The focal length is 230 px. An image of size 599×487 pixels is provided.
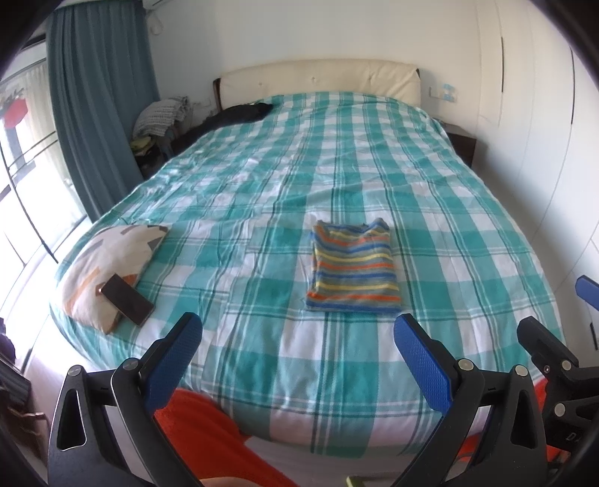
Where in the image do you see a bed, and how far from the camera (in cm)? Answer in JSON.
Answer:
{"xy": [337, 180], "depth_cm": 76.1}

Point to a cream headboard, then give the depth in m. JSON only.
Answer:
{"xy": [318, 80], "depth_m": 1.348}

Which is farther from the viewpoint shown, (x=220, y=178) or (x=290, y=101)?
(x=290, y=101)

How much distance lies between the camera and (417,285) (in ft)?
1.39

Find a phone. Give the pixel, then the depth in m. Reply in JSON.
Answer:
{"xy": [127, 299], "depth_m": 0.434}

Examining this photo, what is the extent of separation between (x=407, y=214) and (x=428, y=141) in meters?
0.80

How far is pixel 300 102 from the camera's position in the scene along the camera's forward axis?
1389 mm

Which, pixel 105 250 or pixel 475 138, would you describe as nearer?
pixel 105 250

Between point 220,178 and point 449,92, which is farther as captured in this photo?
point 449,92

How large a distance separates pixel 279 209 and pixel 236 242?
163 mm

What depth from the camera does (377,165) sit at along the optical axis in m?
0.85

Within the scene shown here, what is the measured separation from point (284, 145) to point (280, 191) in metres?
0.54

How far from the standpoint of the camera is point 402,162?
86.9 cm

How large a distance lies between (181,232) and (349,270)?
0.50 meters

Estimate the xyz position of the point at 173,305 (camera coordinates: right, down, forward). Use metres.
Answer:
(-0.277, 0.128, 0.453)

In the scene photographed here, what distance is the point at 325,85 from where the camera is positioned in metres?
1.36

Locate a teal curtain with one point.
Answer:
(97, 105)

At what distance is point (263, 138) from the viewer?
4.206 ft

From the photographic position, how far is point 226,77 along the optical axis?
1476 mm

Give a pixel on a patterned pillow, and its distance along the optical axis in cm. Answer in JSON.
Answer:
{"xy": [109, 270], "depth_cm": 46.2}

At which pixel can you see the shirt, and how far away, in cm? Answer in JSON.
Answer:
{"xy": [354, 271], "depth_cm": 45.0}

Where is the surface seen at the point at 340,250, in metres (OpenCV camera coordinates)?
(0.095, 0.005, 0.496)

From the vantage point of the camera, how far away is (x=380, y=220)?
53.1 cm
